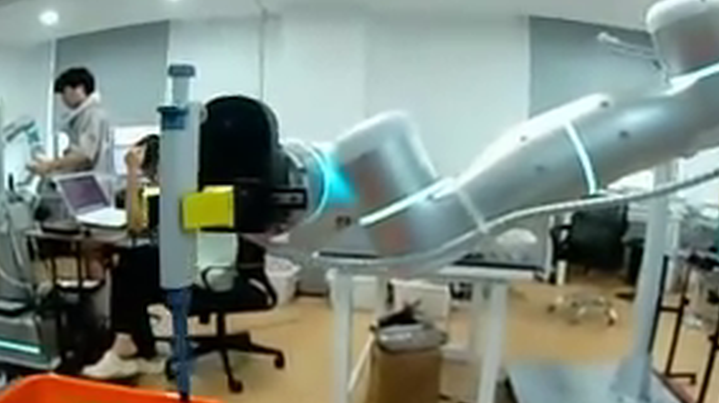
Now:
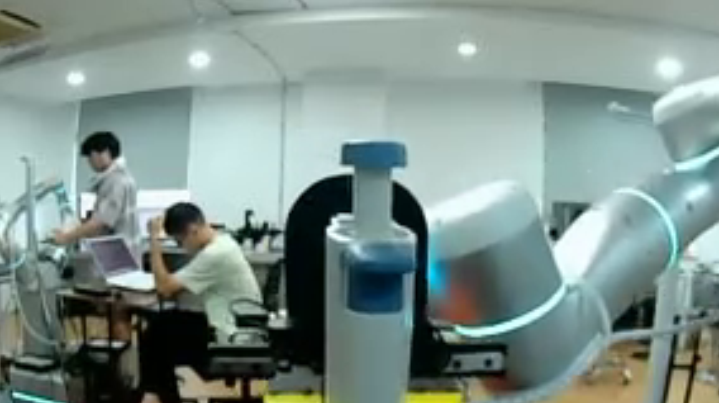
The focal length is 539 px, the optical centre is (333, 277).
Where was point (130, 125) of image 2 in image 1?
[106, 61]
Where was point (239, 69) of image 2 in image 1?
[216, 1]
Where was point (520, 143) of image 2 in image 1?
[505, 78]
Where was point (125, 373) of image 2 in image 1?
[99, 313]
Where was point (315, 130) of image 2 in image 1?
[294, 63]
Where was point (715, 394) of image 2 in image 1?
[703, 339]
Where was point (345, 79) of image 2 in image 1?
[326, 11]
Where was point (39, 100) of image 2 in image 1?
[13, 41]
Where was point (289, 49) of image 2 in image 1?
out of view
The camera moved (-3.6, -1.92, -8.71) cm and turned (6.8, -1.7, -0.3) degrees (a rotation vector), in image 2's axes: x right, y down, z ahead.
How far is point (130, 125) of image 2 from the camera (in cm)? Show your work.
Same point in image 1: (106, 61)
Lens distortion: too large to triangulate
Estimated depth ≈ 575.3 cm
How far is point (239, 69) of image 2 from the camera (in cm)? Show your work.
Same point in image 1: (216, 1)
Lens distortion: too large to triangulate
Estimated depth ≈ 494.0 cm
